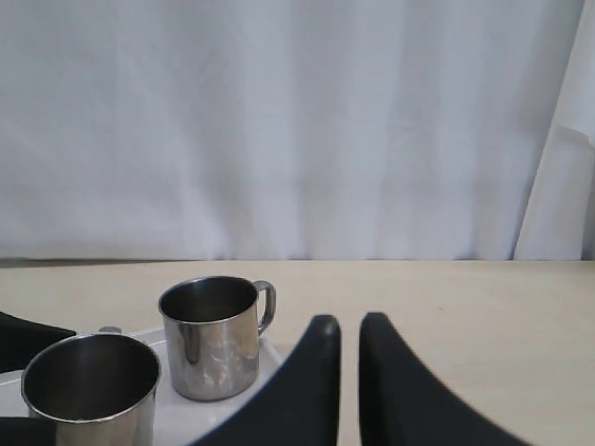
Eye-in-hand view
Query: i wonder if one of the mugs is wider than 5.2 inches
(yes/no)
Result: no
